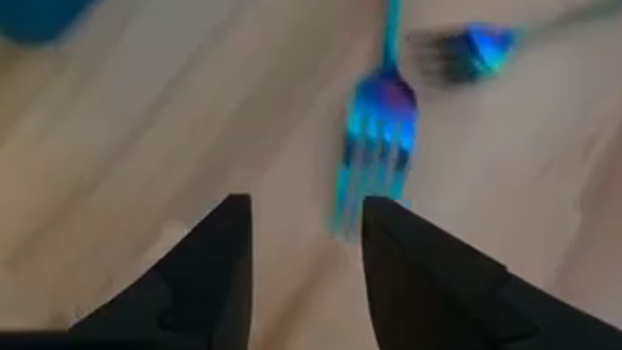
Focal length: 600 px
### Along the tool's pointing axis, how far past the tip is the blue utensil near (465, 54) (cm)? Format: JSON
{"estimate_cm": 15.2}

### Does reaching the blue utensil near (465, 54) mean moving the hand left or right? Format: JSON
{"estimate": "right"}

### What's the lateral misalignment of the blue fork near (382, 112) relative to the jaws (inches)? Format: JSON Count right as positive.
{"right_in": 1.3}

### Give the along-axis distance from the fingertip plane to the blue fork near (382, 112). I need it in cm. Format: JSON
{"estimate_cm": 11.7}

